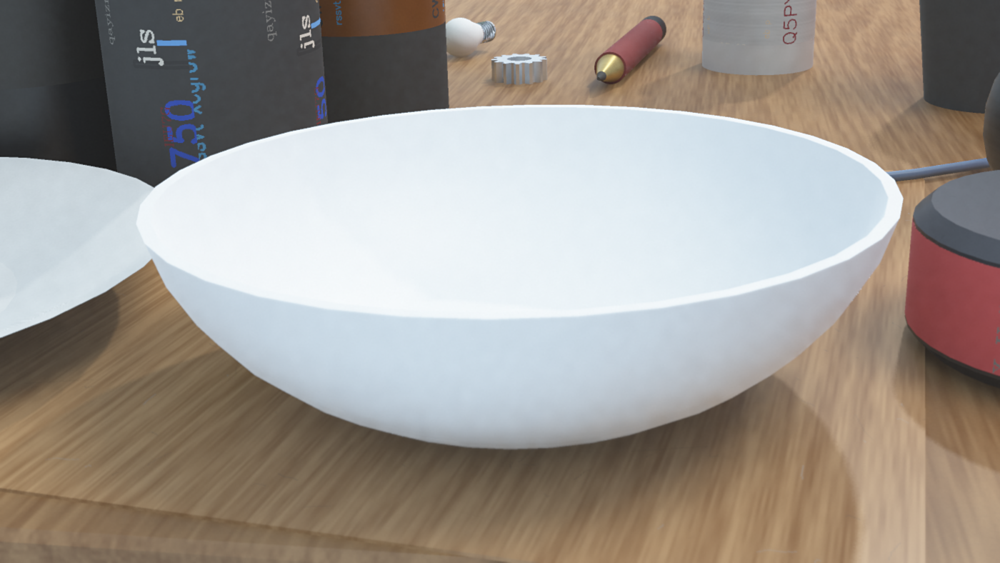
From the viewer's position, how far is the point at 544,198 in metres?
0.373

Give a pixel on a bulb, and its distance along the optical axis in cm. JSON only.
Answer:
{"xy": [467, 36], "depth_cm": 72.2}

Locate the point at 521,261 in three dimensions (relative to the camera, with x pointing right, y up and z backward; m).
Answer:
(0.006, 0.006, -0.364)

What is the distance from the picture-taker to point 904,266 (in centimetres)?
38.2

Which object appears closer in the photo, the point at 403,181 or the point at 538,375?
the point at 538,375

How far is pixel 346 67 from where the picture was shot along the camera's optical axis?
56.6cm

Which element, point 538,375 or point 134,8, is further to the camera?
point 134,8

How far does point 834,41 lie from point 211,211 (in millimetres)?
515

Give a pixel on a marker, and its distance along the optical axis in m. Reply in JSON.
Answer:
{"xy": [629, 50], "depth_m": 0.662}

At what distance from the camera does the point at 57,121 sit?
0.476 meters

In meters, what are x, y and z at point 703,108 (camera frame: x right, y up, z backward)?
(0.092, 0.078, -0.591)

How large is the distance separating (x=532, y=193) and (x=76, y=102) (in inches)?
7.82

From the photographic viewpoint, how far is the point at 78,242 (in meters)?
0.389

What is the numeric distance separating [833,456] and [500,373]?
0.085 metres

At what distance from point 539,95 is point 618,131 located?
263 millimetres

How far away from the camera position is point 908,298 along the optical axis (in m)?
0.327

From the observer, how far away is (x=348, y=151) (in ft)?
1.194

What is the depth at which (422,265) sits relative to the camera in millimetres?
360

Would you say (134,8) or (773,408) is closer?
(773,408)
